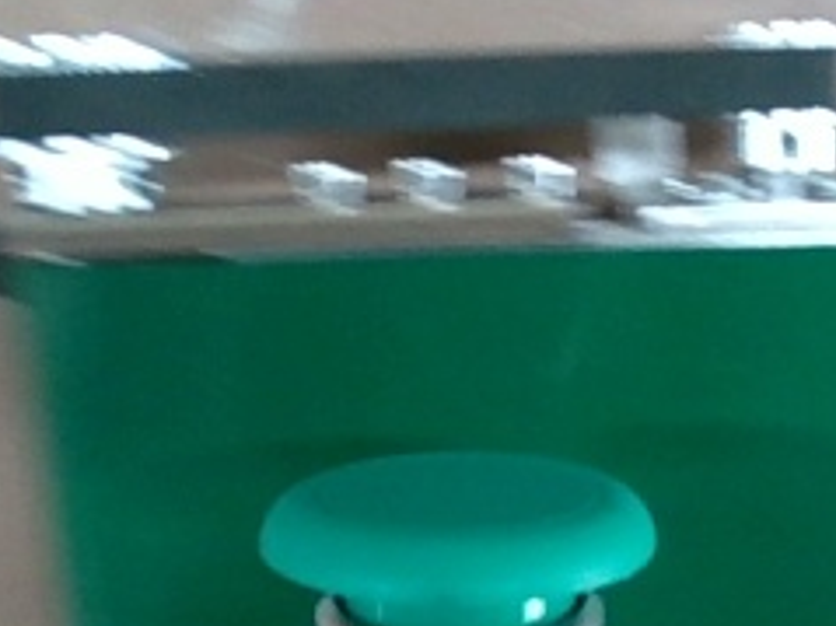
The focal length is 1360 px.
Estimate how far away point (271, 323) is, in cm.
18.1
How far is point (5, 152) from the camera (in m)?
0.179
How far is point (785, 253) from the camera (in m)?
0.177
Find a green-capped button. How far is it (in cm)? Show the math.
Location: (456, 536)
Endpoints: (260, 545), (655, 545)
Span in pixels = 655 - 260 = 395 px
Real span ≈ 3.9 cm
Distance = focal length * real span / span in pixels = 1360 * 3.9 / 395 = 13.4 cm
